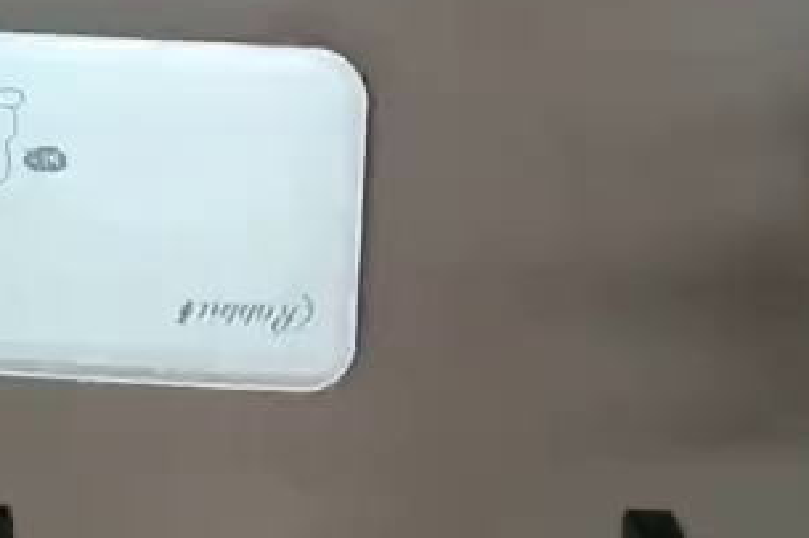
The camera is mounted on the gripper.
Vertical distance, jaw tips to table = 502 mm
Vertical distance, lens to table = 648 mm
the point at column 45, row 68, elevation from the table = 0 mm
